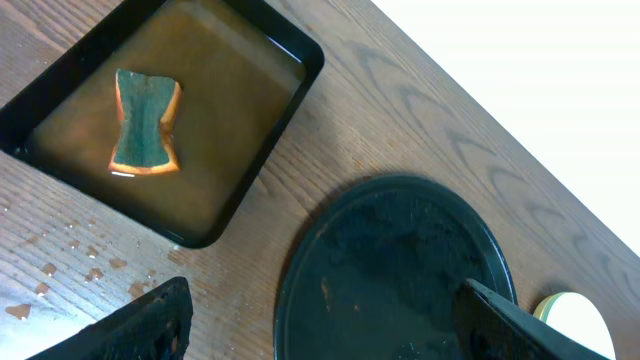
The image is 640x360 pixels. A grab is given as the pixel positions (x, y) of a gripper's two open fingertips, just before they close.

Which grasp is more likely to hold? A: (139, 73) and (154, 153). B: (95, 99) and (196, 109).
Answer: B

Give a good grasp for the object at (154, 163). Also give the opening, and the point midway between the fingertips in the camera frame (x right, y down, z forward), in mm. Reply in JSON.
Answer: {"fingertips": [[105, 125], [185, 133]], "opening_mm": 68, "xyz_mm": [-168, -48, 309]}

